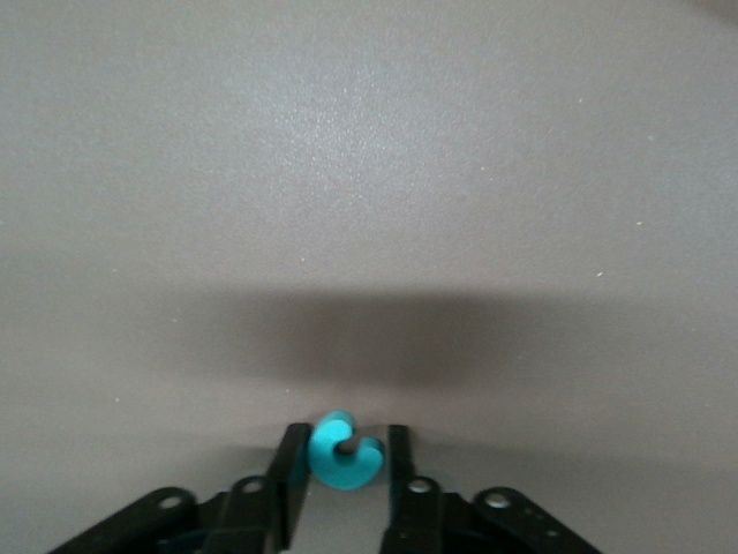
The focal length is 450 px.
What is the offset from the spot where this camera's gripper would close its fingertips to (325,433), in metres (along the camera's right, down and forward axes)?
(-0.005, -0.012, -0.016)

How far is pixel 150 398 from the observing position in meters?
0.155

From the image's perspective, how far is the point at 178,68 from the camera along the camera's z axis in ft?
0.466

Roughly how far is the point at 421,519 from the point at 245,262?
9.4cm

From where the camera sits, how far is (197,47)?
0.141m

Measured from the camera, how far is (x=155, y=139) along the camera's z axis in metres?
0.145

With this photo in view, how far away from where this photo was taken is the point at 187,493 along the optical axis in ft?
0.373

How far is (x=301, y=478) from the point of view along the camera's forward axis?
0.481 feet

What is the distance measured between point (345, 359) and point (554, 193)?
89mm

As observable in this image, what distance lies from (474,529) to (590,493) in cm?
7.5

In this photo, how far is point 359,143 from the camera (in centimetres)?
14.4

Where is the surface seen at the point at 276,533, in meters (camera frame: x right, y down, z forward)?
(-0.025, 0.065, 0.114)

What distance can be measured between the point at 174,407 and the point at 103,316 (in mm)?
40

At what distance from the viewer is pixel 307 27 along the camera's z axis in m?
0.140

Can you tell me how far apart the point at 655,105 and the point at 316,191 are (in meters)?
0.112

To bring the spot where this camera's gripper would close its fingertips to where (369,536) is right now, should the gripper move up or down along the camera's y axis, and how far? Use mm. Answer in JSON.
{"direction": "down", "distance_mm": 29}

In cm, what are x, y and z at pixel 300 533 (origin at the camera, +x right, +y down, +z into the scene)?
(-2.6, 9.1, 16.0)

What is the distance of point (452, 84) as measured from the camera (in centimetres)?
14.2

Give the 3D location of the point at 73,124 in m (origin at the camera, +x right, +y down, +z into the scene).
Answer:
(-0.098, -0.051, 0.144)

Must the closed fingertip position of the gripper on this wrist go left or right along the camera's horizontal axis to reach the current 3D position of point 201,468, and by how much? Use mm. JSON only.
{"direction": "left", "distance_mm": 50}

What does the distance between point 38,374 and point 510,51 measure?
192 mm

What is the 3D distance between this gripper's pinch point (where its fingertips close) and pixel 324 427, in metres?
0.022
